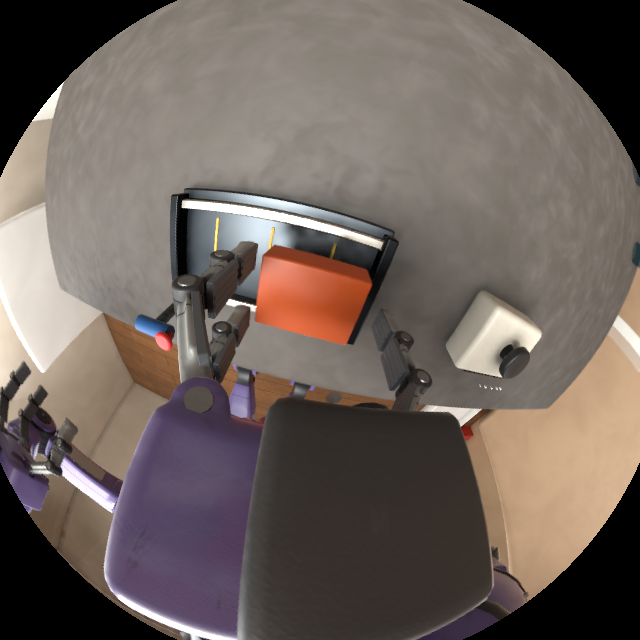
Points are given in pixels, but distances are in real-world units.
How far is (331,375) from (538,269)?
0.355m

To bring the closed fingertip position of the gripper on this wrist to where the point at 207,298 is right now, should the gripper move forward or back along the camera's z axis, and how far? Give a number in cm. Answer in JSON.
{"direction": "back", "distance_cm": 6.8}

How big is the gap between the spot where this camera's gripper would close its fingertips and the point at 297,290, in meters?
0.020

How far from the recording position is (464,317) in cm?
22.5

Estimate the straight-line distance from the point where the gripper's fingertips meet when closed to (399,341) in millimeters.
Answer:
64

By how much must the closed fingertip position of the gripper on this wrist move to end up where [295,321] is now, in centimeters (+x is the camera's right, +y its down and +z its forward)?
(-1.6, 0.8, 1.2)

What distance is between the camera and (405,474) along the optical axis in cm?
1.9

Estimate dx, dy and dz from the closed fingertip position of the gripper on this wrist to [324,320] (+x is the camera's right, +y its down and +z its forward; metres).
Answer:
(0.007, 0.007, 0.010)

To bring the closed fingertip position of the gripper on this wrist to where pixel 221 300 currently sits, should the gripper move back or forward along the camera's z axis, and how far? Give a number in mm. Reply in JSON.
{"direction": "back", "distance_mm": 58}

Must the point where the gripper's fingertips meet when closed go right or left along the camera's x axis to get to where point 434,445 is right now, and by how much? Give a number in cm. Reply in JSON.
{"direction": "right", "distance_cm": 1.9}

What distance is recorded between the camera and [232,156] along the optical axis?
15.2 centimetres

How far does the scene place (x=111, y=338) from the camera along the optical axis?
146.4 cm

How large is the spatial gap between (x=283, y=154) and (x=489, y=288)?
0.280 meters

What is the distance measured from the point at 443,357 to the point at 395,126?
0.299 meters

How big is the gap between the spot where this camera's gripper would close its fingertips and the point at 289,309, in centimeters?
2.1

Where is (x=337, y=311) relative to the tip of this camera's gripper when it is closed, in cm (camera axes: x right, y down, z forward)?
(1.7, 0.0, 0.4)

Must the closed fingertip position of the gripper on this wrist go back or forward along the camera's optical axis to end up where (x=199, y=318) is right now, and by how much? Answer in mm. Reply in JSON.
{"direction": "back", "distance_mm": 90}

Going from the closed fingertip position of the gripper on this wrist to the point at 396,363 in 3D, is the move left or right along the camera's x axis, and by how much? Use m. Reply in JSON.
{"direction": "right", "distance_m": 0.050}

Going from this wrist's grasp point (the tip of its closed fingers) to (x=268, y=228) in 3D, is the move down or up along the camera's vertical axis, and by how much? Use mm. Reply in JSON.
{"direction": "up", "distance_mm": 80}

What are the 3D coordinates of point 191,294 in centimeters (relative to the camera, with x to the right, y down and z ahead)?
(-5.1, -1.0, 7.3)
